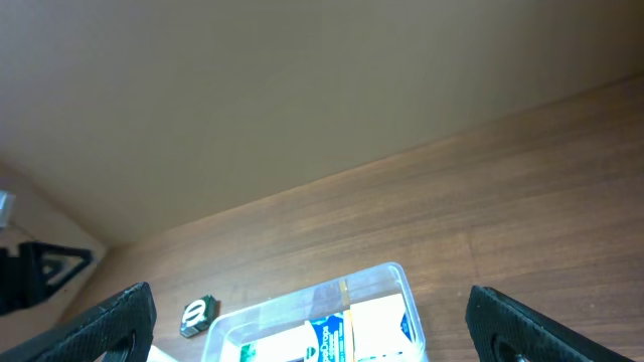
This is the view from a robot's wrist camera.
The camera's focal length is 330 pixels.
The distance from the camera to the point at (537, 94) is 27.2 inches.
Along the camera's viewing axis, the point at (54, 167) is 35.6 inches out.
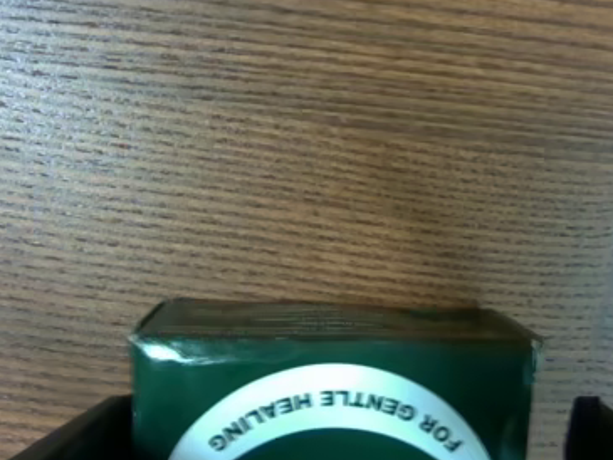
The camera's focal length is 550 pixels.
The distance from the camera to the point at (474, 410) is 3.3 inches.
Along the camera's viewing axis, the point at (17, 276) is 4.4 inches out.
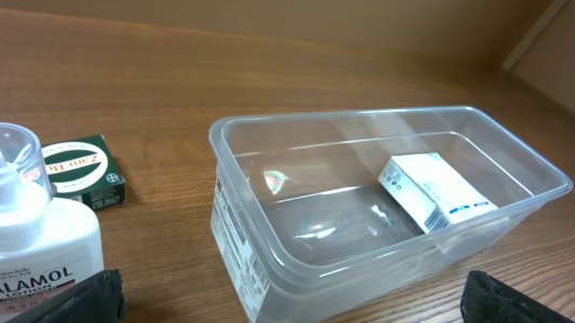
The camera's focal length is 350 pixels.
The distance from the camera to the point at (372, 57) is 28.4 inches.
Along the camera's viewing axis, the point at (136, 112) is 15.2 inches out.
